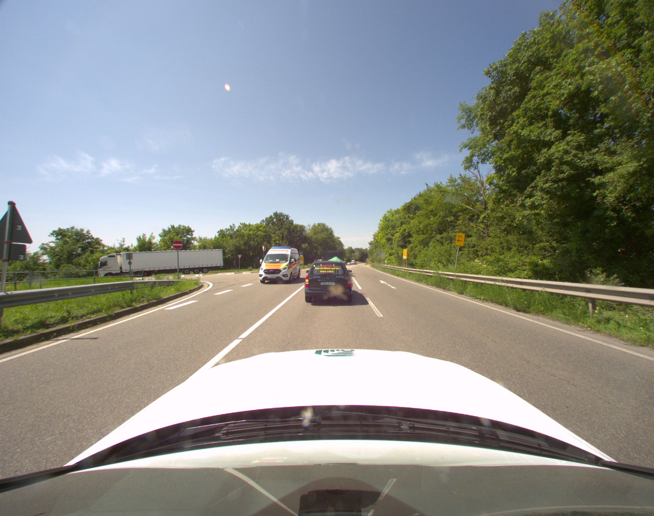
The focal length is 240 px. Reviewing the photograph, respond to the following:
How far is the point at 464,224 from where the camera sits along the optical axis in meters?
17.7

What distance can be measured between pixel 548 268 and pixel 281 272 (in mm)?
13192

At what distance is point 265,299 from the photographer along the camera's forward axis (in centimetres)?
912

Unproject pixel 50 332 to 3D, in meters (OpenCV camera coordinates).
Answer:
(-5.68, 1.53, 4.94)

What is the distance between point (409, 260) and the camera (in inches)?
1104

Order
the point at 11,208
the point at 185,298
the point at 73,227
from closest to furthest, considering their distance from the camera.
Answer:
the point at 11,208 < the point at 185,298 < the point at 73,227

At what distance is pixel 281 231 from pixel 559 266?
62829 mm

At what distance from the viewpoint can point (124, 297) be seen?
7.83 m

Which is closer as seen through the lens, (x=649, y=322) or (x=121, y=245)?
(x=649, y=322)

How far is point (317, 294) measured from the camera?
7.95 m

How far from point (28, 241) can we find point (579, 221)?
648 inches

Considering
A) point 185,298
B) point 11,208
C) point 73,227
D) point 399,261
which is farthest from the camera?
point 73,227

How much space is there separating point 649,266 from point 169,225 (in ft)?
210

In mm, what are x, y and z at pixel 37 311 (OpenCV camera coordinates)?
(-7463, 1373, 6209)

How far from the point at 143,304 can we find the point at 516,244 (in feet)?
54.4

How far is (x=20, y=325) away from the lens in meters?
5.02

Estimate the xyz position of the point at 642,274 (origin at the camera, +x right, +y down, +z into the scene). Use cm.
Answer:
(1040, 59, 819)

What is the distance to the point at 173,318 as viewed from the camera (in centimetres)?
644

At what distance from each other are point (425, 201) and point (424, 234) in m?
3.21

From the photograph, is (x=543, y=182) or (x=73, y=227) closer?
(x=543, y=182)

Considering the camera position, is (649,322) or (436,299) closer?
(649,322)

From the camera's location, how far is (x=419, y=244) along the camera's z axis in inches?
941

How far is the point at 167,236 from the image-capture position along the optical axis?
48841 mm
